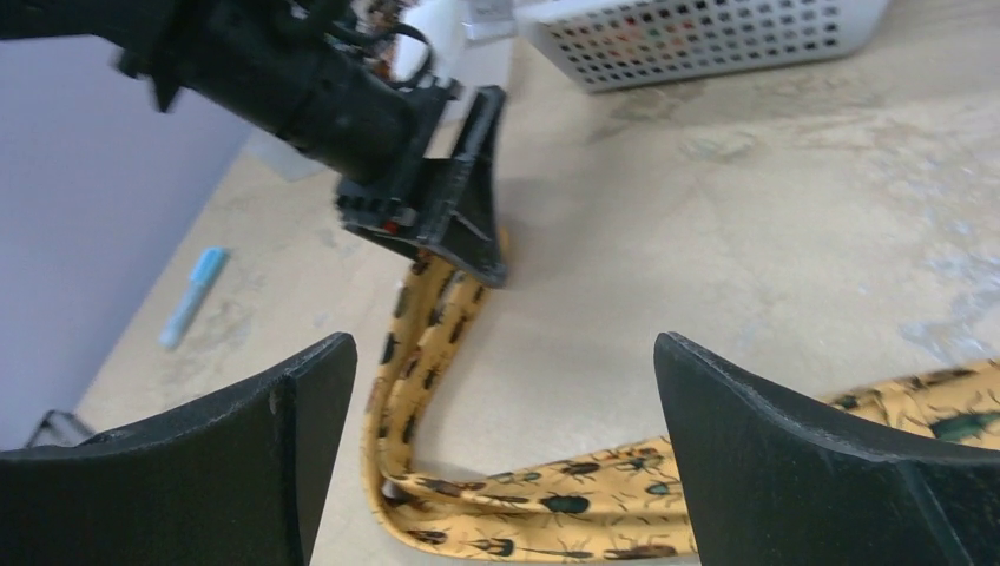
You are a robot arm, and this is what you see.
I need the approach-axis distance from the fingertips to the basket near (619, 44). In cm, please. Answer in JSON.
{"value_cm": 24.7}
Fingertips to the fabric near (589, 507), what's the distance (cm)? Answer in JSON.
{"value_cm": 13.7}
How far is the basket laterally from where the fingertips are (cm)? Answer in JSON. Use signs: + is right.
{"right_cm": 7.2}
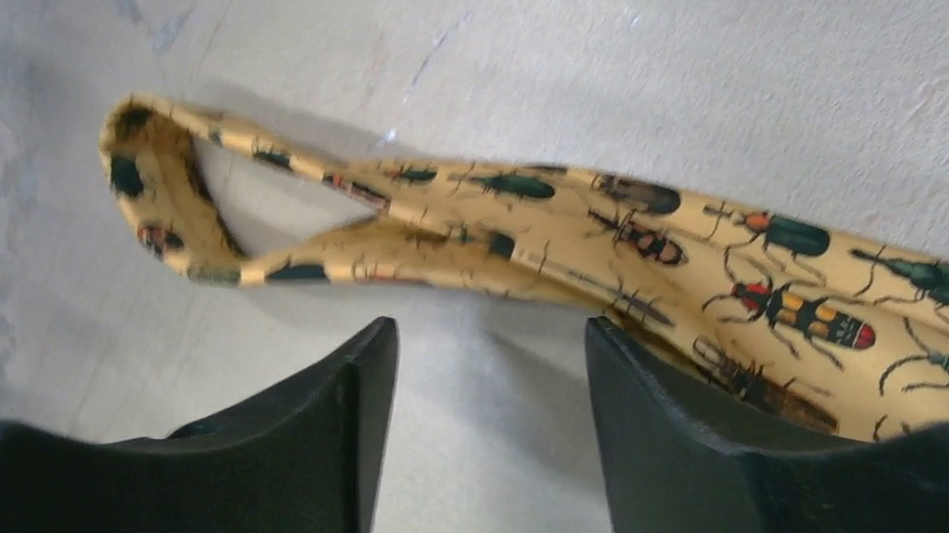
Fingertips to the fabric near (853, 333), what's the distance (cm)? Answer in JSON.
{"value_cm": 8.5}
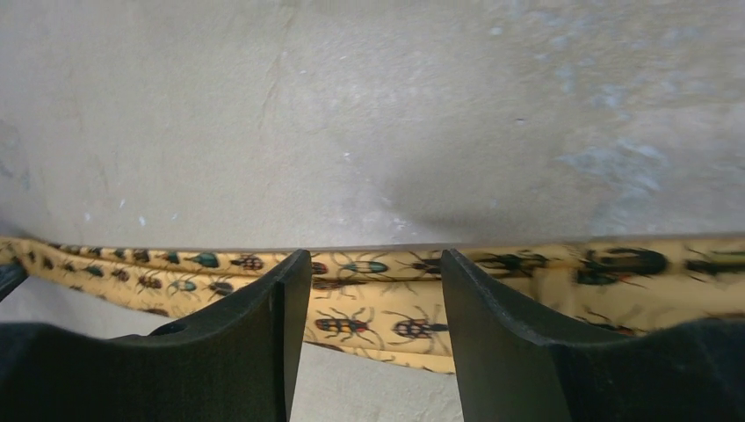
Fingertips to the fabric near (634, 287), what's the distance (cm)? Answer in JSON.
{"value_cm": 9.1}
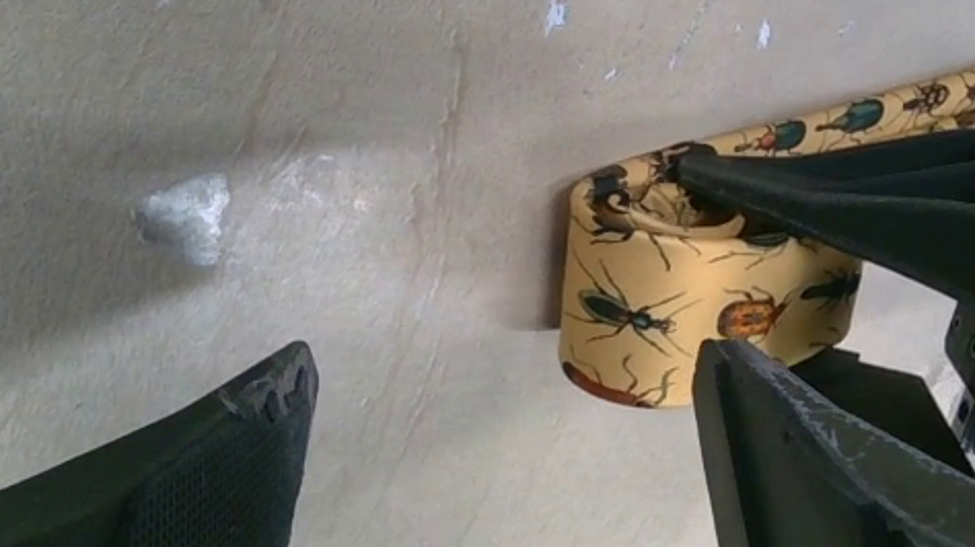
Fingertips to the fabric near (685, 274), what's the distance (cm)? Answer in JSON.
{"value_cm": 5.6}
